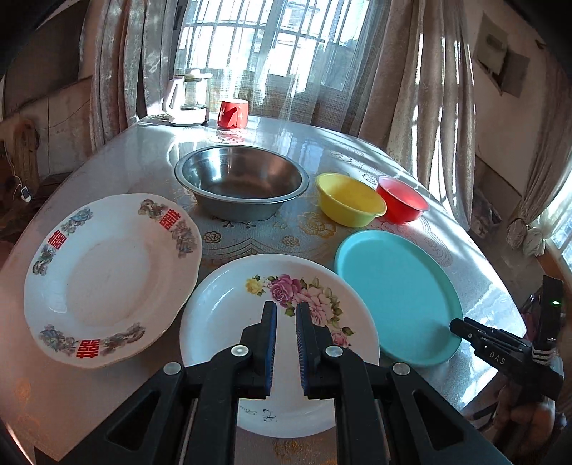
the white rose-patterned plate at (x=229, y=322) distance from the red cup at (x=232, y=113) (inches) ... 22.1
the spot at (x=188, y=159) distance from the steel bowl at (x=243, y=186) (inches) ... 3.7
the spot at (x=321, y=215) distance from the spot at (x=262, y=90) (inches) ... 37.3
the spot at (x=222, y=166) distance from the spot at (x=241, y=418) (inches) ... 12.3
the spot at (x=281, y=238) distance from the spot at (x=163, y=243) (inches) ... 5.4
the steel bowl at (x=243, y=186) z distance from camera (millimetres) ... 323
